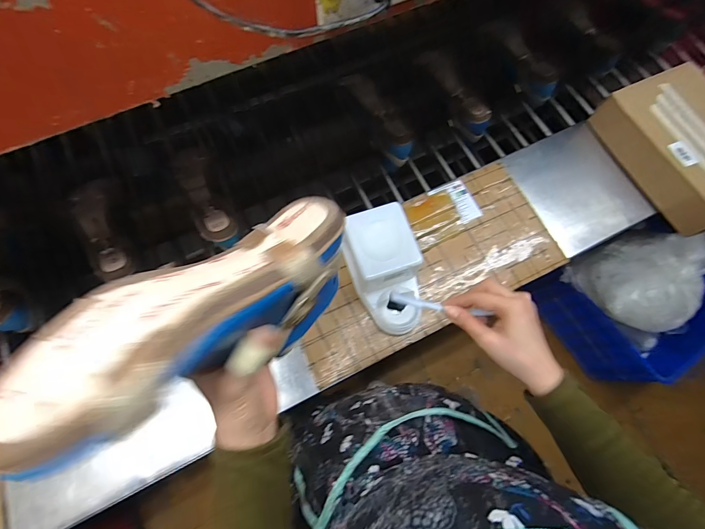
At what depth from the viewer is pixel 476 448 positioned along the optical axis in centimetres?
36.8

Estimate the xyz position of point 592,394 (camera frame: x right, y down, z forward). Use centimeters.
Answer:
(95.9, 52.0, 137.7)

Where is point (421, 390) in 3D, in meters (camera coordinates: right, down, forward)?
(0.095, 0.174, 0.477)

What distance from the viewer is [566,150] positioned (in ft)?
2.283

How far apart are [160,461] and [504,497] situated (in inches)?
25.06

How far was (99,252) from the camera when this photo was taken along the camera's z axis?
608 millimetres

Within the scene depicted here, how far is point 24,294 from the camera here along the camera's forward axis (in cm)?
63.7

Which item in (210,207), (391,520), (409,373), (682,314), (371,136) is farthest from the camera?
(409,373)

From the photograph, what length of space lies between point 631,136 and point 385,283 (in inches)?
22.89

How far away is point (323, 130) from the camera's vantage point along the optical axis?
3.099ft

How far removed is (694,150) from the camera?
0.633 meters

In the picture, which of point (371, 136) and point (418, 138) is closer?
point (371, 136)

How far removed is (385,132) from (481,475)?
2.085 feet

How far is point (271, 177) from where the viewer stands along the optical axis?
966 mm

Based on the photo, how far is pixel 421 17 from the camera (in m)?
0.889

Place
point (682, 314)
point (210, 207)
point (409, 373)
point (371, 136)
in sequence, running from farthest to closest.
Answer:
point (409, 373)
point (682, 314)
point (371, 136)
point (210, 207)

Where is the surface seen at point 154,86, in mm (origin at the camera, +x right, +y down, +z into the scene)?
(-153, -137, 265)

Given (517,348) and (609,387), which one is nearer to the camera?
(517,348)

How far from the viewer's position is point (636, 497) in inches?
11.96

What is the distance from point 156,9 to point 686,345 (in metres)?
1.683

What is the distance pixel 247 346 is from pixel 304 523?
25.1cm

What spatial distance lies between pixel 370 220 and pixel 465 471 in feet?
1.192

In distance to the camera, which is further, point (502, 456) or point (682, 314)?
point (682, 314)
